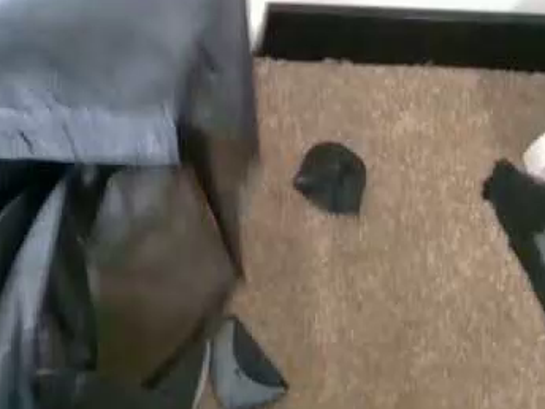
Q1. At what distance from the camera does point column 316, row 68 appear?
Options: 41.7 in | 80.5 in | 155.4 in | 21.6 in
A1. 21.6 in

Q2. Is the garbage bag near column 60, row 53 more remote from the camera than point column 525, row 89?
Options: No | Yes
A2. No

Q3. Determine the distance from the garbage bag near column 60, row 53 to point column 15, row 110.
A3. 0.4 in

